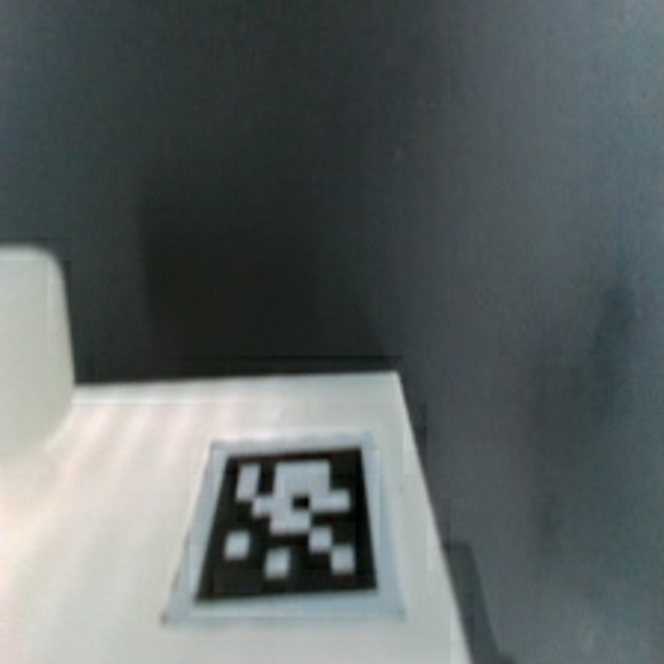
[INFO] the point at x=306, y=176 / the point at x=460, y=291 distance (m): 0.030
[INFO] the point at x=363, y=336 camera depth (m): 0.084
[INFO] the point at x=449, y=472 distance to camera (m): 0.089
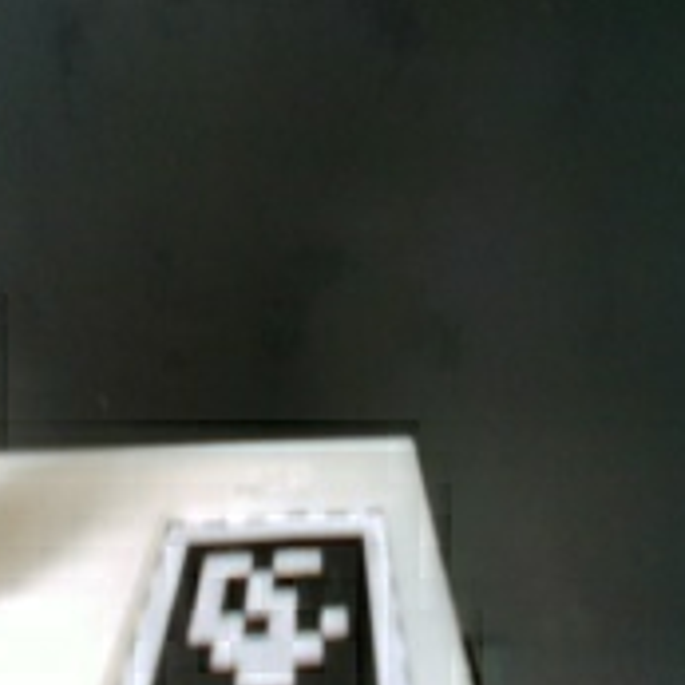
[INFO] the point at x=374, y=227 / the point at x=203, y=41 distance (m): 0.041
[INFO] the point at x=619, y=334 camera depth (m): 0.137
[INFO] the point at x=203, y=41 distance to camera (m): 0.127
